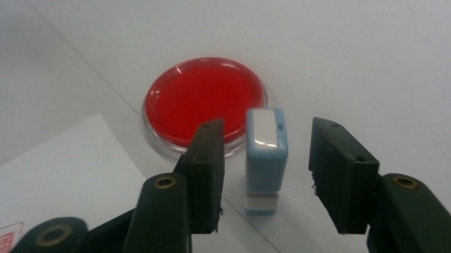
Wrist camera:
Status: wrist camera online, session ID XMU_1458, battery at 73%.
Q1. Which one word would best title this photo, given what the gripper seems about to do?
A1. Grasping

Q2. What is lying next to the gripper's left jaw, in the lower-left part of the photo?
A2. A white sheet with a small printed mark is lying next to it on the table.

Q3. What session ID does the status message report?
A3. The session ID reported is XMU_1458.

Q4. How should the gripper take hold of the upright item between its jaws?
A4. Close the jaws gently and evenly on its opposite sides so that it doesn't tip over.

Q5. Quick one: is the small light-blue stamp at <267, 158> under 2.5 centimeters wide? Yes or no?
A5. Yes.

